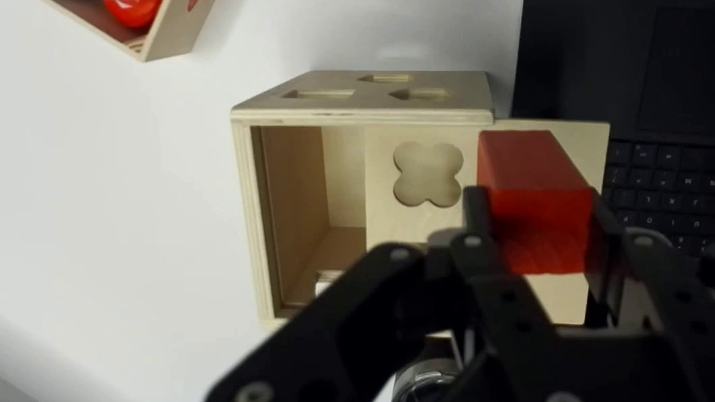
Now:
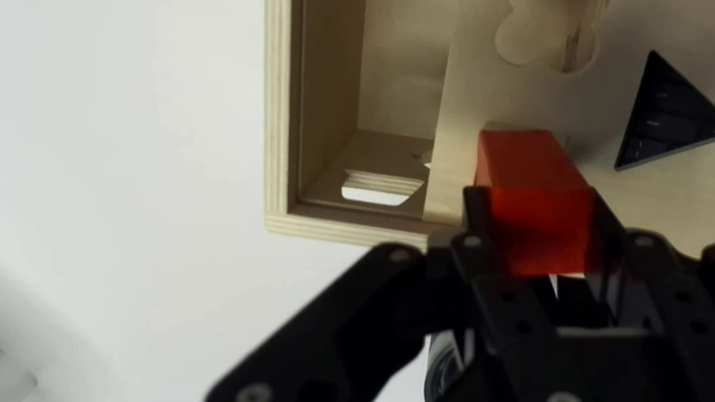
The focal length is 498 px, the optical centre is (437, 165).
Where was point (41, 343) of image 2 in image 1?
out of view
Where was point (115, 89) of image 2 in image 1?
[144, 217]
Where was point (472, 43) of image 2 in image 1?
[379, 195]
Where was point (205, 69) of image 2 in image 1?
[210, 196]
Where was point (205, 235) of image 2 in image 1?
[224, 318]
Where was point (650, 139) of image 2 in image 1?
hidden
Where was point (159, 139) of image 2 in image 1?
[181, 250]
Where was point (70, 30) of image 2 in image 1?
[106, 179]
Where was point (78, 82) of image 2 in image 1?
[116, 216]
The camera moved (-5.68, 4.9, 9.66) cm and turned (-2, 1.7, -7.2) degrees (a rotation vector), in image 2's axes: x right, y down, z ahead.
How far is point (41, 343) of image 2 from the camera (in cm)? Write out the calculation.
Match in image 1: out of view, so can't triangulate
Depth ≈ 42.3 cm
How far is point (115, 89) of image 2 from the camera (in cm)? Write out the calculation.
Match in image 1: (144, 217)
Lens distortion: small
Corrected for the turn = (144, 217) rotated by (2, -1.7, 7.2) degrees = (121, 162)
Disparity in y = 162 - 89 = 73 px
Pixels from centre = 162 - 165 = -3 px
Depth = (focal length · move down - pixels from centre · move ahead) / disparity = (498 · 4.9 - (-3) · 9.66) / 73 = (2440.2 - (-28.98)) / 73 = 2469.18 / 73 = 33.8 cm
